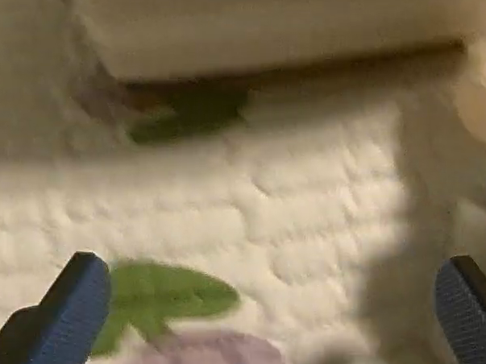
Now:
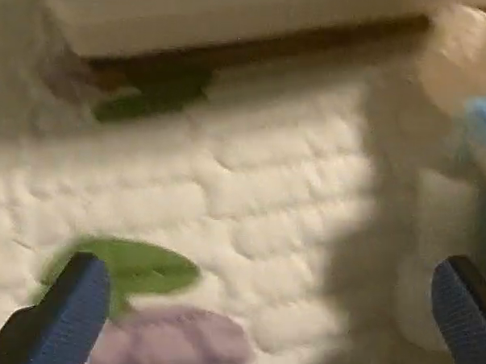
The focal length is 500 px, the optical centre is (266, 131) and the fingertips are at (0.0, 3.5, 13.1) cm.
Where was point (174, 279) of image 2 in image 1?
[213, 303]
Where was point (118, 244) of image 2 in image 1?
[157, 268]
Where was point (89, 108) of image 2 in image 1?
[125, 129]
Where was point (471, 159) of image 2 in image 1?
out of view
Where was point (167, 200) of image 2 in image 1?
[205, 223]
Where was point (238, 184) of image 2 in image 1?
[276, 208]
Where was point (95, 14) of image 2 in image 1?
[133, 38]
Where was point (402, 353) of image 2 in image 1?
out of view
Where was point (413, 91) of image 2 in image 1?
[447, 116]
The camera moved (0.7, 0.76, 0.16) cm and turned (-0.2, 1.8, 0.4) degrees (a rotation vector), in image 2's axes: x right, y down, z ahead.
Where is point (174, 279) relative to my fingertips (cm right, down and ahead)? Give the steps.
Match in image 1: (213, 303)
Lens distortion: too large to triangulate
Estimated depth ≈ 14.1 cm
Right of the camera ≈ -2.7 cm
Down from the camera ≈ 4.4 cm
Offset = (right, down, depth) - fingertips = (-2.7, 4.4, 14.1) - (0.0, 3.5, 13.1) = (-2.7, 0.9, 1.0) cm
Would closing now pinch that exact spot? maybe
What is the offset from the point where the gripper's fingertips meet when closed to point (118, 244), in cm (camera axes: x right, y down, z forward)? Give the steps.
Match in image 1: (157, 268)
Lens distortion: small
Without the rotation = (157, 268) rotated by (0.2, -1.8, -0.4) degrees = (142, 268)
Parallax in x = 142 - 118 = 24 px
Pixels from centre = 142 - 266 = -124 px
Depth = (focal length · move right - pixels from centre · move ahead) / parallax = (500 · 0.7 - (-124) · 0.16) / 24 = (350 - (-19.84)) / 24 = 369.84 / 24 = 15.4 cm
Right of the camera ≈ -4.8 cm
Down from the camera ≈ 3.7 cm
Offset = (right, down, depth) - fingertips = (-4.8, 3.7, 15.4) - (0.0, 3.5, 13.1) = (-4.8, 0.2, 2.3) cm
Would closing now pinch that exact spot? no
